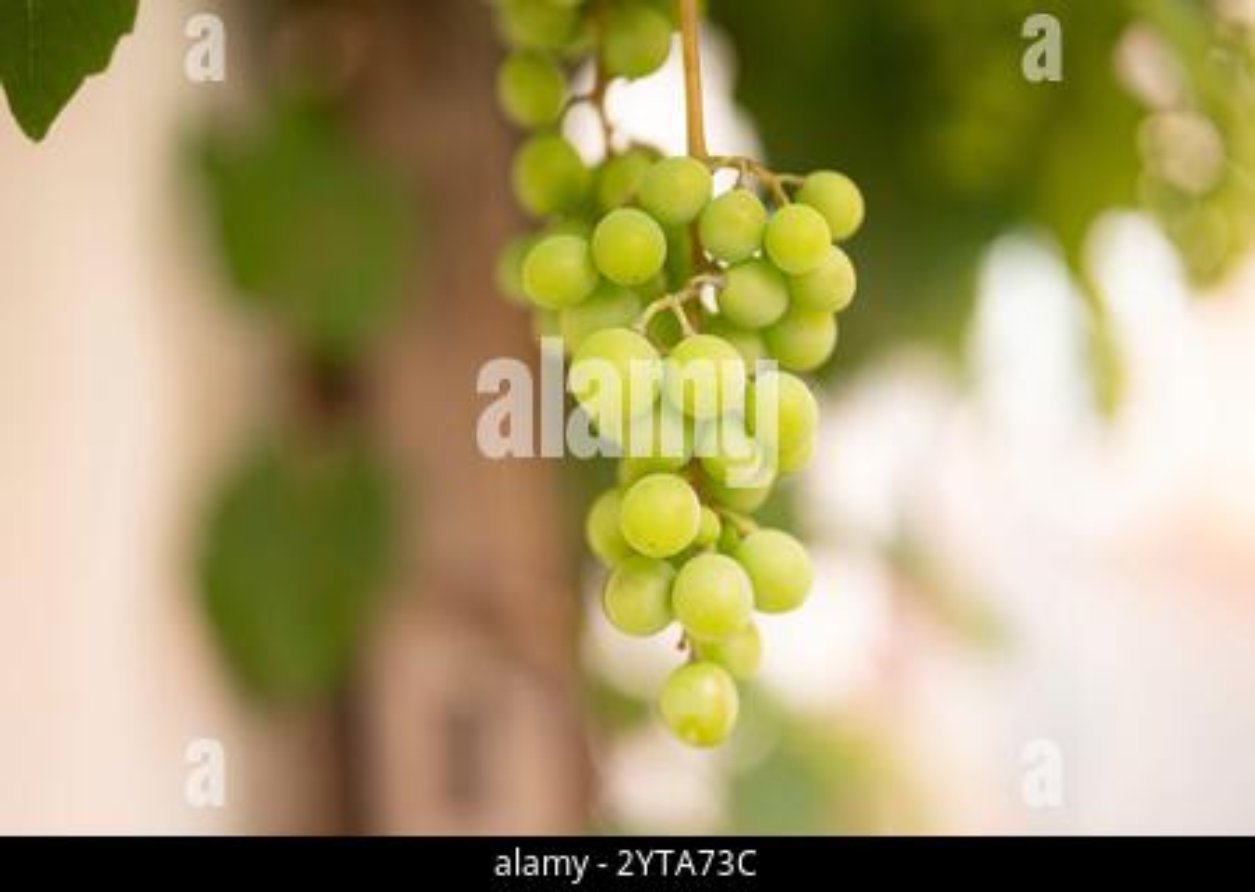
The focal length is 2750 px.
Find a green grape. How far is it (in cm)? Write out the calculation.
Location: (614, 377)
Edges: (609, 433), (620, 330)
Span in pixels = sqrt((620 - 609)^2 + (433 - 330)^2) = 104 px
True span: about 1.7 cm
Depth = focal length * true span / span in pixels = 2750 * 1.7 / 104 = 45.0 cm
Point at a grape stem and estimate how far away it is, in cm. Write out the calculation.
Location: (759, 174)
Edges: (709, 160), (799, 185)
Span in pixels = sqrt((799 - 709)^2 + (185 - 160)^2) = 93 px
True span: about 1.6 cm
Depth = focal length * true span / span in pixels = 2750 * 1.6 / 93 = 47.3 cm
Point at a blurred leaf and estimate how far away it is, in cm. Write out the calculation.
Location: (310, 224)
Edges: (260, 126), (366, 338)
Span in pixels = sqrt((366 - 260)^2 + (338 - 126)^2) = 237 px
True span: about 7.6 cm
Depth = focal length * true span / span in pixels = 2750 * 7.6 / 237 = 88.2 cm
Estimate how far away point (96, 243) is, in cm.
95.1
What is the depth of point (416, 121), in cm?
88.8
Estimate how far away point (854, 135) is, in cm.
75.1
